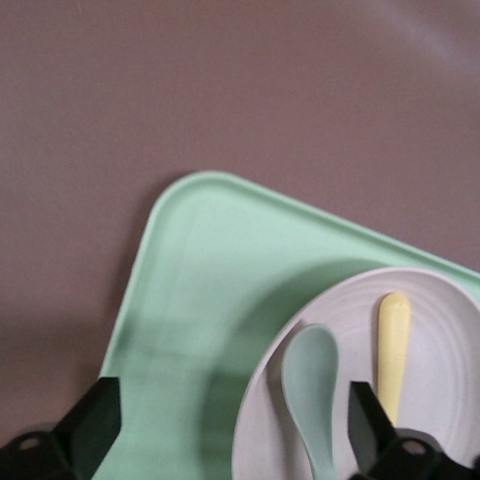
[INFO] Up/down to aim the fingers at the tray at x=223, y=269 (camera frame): up
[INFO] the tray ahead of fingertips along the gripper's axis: 2.3 in
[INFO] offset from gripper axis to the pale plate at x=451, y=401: right by 5.6 in, down by 2.0 in
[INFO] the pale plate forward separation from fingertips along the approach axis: 4.3 in
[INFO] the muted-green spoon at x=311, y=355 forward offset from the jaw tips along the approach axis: 2.6 in
